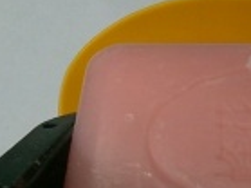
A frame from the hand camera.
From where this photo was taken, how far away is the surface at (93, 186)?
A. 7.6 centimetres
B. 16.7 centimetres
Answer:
A.
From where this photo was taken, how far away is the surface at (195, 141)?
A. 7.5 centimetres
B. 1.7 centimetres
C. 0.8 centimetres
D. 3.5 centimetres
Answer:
A.
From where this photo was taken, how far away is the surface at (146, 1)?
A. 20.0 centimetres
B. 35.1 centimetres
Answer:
A.
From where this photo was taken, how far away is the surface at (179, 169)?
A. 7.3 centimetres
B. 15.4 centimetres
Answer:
A.
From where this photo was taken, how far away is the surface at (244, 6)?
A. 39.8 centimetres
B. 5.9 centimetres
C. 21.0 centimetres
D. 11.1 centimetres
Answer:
D.
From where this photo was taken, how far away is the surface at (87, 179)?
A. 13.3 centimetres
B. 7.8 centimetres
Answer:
B.
